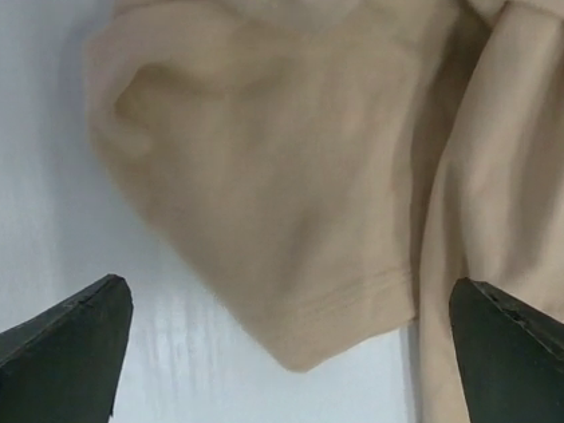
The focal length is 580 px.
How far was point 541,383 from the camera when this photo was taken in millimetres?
93

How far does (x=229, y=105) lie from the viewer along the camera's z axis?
18.0 cm

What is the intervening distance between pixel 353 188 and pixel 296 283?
0.125 feet

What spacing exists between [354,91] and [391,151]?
25mm

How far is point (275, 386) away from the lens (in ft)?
0.68

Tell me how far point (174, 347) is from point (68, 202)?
58mm

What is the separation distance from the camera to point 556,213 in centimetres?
17.9

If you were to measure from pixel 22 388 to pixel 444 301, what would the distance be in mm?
157

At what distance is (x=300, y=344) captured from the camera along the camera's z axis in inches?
8.03

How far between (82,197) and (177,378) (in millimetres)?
68

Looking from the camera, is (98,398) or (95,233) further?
(95,233)

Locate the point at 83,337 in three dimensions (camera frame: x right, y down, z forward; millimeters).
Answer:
(-39, 25, 117)

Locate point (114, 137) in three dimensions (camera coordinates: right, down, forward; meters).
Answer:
(-0.048, -0.021, 0.169)

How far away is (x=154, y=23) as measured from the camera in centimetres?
16.3

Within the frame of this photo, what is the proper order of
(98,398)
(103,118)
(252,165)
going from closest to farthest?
(98,398), (103,118), (252,165)

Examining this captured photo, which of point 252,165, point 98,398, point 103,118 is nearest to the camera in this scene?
point 98,398

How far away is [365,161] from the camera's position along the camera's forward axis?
0.650 feet

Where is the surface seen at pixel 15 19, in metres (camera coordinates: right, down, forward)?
(-0.072, -0.052, 0.159)

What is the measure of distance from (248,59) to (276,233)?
5.7 cm

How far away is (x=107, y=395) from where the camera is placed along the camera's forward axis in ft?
0.43

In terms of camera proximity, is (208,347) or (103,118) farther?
(208,347)

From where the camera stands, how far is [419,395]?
228mm
